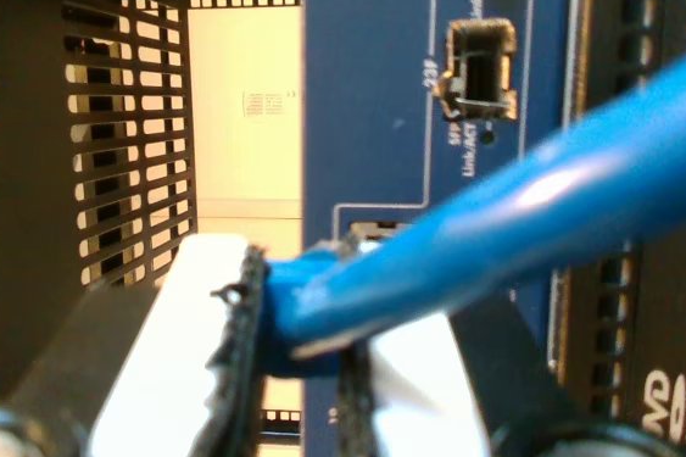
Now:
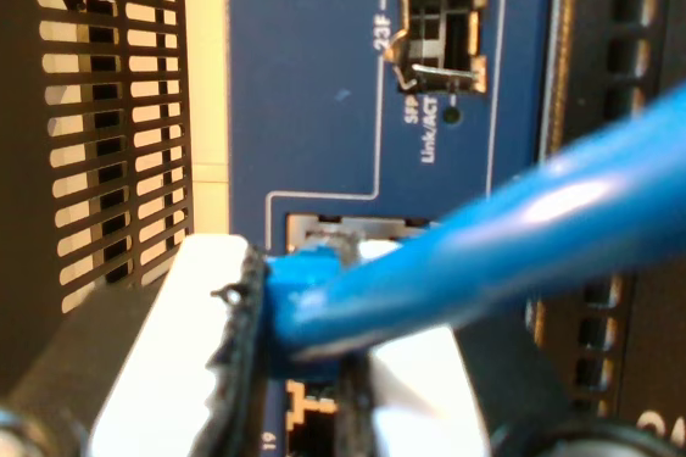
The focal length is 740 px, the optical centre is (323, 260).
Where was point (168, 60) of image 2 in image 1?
[173, 99]
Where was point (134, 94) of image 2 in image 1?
[146, 131]
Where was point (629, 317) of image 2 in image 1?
[637, 294]
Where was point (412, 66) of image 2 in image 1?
[455, 99]
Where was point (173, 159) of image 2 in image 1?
[178, 192]
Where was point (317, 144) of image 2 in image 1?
[376, 163]
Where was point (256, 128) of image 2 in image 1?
[325, 151]
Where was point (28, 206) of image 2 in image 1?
[55, 236]
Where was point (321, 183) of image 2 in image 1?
[379, 195]
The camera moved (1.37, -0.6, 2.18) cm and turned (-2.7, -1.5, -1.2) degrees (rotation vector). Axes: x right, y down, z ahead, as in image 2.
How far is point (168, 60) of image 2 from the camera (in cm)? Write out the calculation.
In image 1: (173, 99)
Lens distortion: small
Corrected for the turn = (173, 99) rotated by (2.7, 1.5, 1.2) degrees = (195, 60)
Disparity in x = 195 − 168 = 27 px
Pixels from centre = 195 − 323 = -128 px
Depth = (focal length × move right − pixels from centre × move ahead) / disparity = (740 × 1.37 − (-128) × 2.18) / 27 = (1013.8 − (-279.04)) / 27 = 1292.84 / 27 = 47.9 cm
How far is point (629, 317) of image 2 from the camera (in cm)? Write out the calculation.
In image 1: (637, 294)
Lens distortion: small
Corrected for the turn = (637, 294) rotated by (2.7, 1.5, 1.2) degrees = (659, 266)
Disparity in y = 266 − 317 = -51 px
Pixels from centre = 266 − 260 = 6 px
Depth = (focal length × move down − pixels from centre × move ahead) / disparity = (740 × (-0.6) − 6 × 2.18) / (-51) = (-444 − 13.08) / (-51) = -457.08 / (-51) = 9.0 cm
